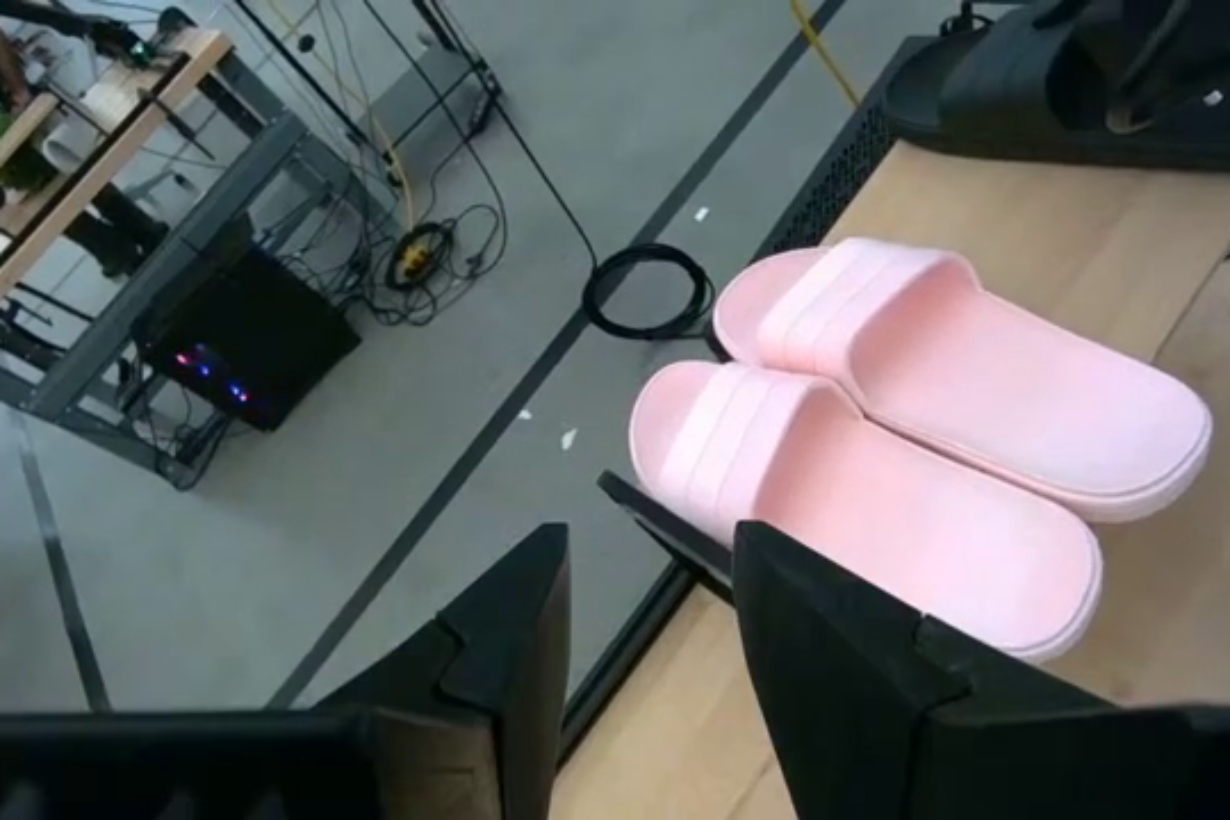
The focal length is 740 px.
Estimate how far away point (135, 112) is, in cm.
206.7
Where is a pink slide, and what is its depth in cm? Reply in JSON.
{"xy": [862, 310], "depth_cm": 37.0}
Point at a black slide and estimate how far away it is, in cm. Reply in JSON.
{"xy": [1142, 83], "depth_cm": 32.5}
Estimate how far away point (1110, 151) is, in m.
0.41
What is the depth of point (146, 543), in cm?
257.4
